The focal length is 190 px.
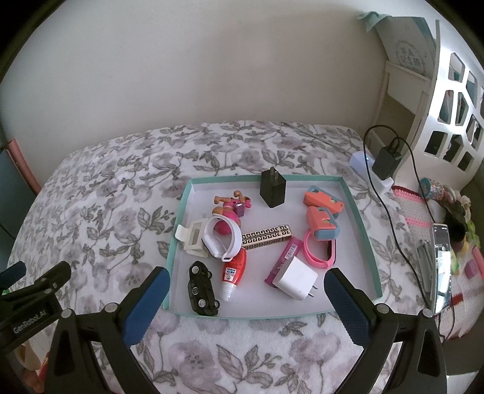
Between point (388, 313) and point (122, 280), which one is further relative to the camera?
point (122, 280)

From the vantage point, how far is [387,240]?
0.861 ft

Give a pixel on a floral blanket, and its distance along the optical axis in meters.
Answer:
(106, 196), 0.362 meters

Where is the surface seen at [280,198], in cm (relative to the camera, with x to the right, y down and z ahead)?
(5.9, -2.4, 30.7)

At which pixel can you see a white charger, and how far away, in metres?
(295,278), 0.207 metres

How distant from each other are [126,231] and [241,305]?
251 millimetres

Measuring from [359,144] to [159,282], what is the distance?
567 mm

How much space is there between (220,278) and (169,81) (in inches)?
22.94

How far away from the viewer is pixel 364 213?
301mm

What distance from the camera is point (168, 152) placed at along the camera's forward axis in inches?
17.27

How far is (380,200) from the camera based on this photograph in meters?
0.305

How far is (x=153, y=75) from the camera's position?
16.56 inches

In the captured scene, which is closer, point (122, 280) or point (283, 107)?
point (122, 280)

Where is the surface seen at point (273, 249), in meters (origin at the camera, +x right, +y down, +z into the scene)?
(0.041, 0.052, 0.268)

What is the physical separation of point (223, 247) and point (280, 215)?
0.114m

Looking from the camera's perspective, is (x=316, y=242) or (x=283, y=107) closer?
(x=316, y=242)

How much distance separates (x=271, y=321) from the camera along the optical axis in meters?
0.210

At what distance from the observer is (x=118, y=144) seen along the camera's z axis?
519 mm

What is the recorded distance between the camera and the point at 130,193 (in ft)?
1.184
